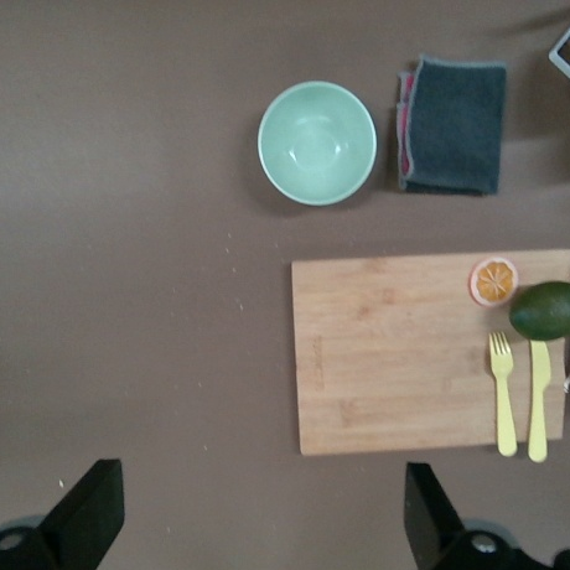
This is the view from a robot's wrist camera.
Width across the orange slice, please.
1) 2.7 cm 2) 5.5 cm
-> 2
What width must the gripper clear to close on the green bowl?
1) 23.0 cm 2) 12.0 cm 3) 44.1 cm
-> 2
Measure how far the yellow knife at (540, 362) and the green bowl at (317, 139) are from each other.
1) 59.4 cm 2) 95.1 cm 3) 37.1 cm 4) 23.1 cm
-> 3
